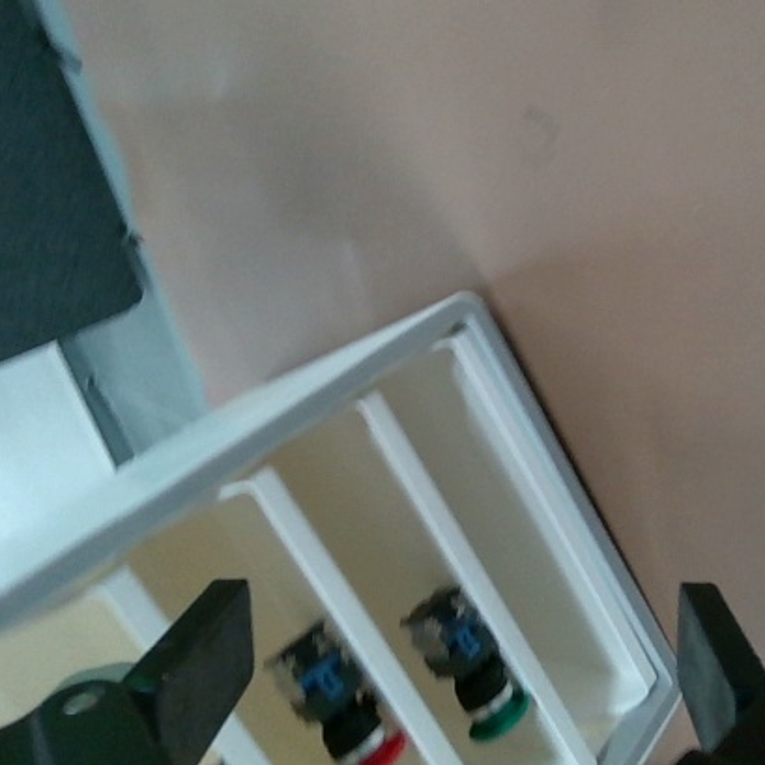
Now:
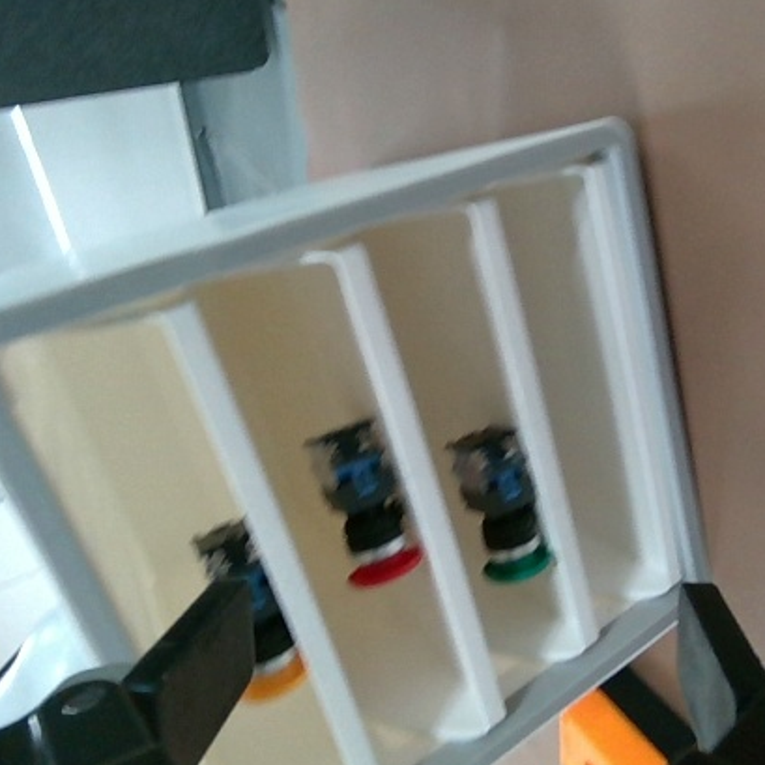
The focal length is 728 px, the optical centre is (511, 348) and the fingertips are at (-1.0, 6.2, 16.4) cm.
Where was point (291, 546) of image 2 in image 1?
out of view
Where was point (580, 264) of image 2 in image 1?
[473, 421]
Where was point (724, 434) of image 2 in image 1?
[643, 530]
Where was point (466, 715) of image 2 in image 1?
out of view
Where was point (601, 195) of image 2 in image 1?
[471, 358]
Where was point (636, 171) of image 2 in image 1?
[495, 329]
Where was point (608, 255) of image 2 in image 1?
[494, 405]
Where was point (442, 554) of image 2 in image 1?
[422, 731]
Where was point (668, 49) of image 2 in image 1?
[488, 228]
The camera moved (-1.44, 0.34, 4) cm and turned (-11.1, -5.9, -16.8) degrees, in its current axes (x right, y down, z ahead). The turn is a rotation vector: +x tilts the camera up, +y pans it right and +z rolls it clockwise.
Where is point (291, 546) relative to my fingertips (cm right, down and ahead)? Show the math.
Same point in image 1: out of view, so can't triangulate
Depth by eye ≈ 28.8 cm
Right of the camera = (x − centre x) × depth ÷ focal length = (291 − 511) × 28.8 ÷ 728 = -8.7 cm
Down from the camera = (y − centre y) × depth ÷ focal length = (546 − 348) × 28.8 ÷ 728 = 7.8 cm
From the fingertips = (right, down, depth) − fingertips = (-8.7, 7.8, 28.8) − (-1.0, 6.2, 16.4) = (-7.7, 1.6, 12.4) cm
If I closed now, would that point be between the fingertips? no
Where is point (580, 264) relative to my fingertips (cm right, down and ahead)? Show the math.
Same point in image 1: (473, 421)
Lens distortion: small
Corrected for the turn = (473, 421) rotated by (11.1, 5.9, 16.8) degrees = (548, 278)
Shift in x = 548 − 580 = -32 px
Pixels from centre = 548 − 511 = 37 px
Depth = (focal length × move right − pixels from centre × move ahead) ÷ shift = (728 × (-1.44) − 37 × 4) ÷ (-32) = (-1048.32 − 148) ÷ (-32) = -1196.32 ÷ (-32) = 37.4 cm
Right of the camera = (x − centre x) × depth ÷ focal length = (580 − 511) × 37.4 ÷ 728 = 3.5 cm
Down from the camera = (y − centre y) × depth ÷ focal length = (264 − 348) × 37.4 ÷ 728 = -4.3 cm
From the fingertips = (right, down, depth) − fingertips = (3.5, -4.3, 37.4) − (-1.0, 6.2, 16.4) = (4.5, -10.5, 21.0) cm
If I closed now, would that point be between the fingertips? no
